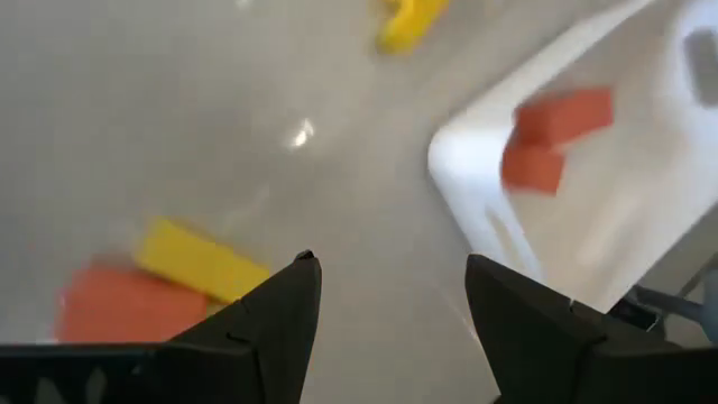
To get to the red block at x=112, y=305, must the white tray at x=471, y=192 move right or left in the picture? left
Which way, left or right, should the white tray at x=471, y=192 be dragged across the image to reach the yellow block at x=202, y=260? left
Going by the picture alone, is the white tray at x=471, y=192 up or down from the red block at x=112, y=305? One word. up
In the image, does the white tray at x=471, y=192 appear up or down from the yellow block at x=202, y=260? up
